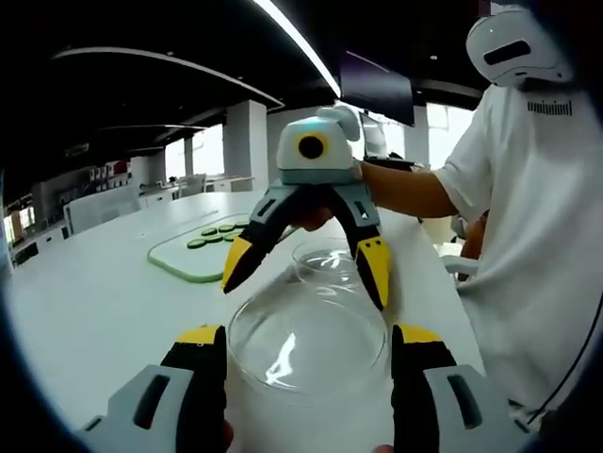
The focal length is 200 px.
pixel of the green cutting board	(180, 264)
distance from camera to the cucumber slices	14 inches.
